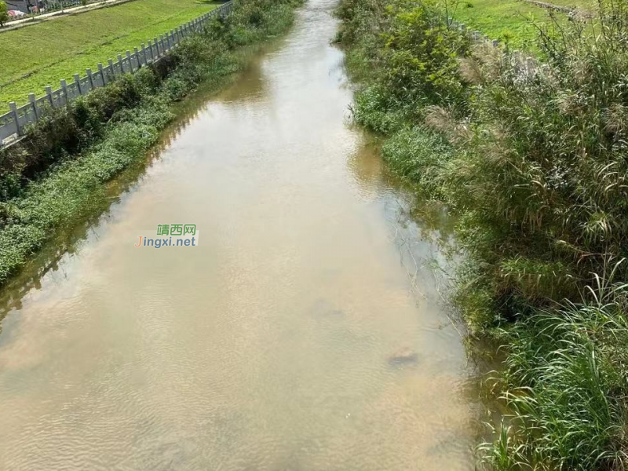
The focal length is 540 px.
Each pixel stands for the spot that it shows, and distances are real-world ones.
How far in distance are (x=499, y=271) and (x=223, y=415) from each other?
11.1 ft

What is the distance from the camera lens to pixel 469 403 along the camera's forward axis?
5.54 metres

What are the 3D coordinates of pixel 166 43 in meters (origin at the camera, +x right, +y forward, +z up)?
(-5.59, 20.57, 7.26)

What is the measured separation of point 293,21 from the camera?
33.0 m

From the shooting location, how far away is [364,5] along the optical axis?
23.0m

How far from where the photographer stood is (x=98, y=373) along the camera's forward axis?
6315mm

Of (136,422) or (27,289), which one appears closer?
(136,422)

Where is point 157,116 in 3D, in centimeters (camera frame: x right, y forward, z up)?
(-439, 1527, 334)

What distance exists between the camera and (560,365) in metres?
5.10

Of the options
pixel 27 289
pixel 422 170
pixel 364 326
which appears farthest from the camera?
pixel 422 170

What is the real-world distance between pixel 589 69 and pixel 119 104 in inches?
490

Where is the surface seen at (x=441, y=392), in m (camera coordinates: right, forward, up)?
(1.34, 5.70, -1.65)

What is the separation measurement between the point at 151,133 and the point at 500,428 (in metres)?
11.7

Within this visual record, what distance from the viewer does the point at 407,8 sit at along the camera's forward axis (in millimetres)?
15563

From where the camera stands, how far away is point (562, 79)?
19.6 feet

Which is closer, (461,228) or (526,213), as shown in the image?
(526,213)

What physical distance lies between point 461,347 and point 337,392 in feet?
5.19

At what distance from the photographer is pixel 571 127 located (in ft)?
18.1

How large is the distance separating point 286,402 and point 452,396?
5.72 feet

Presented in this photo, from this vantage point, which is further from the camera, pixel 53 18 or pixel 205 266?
pixel 53 18

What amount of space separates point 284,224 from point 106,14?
2515 centimetres

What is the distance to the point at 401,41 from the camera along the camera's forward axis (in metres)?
13.9

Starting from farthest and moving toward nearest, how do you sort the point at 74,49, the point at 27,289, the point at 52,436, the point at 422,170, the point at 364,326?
the point at 74,49, the point at 422,170, the point at 27,289, the point at 364,326, the point at 52,436
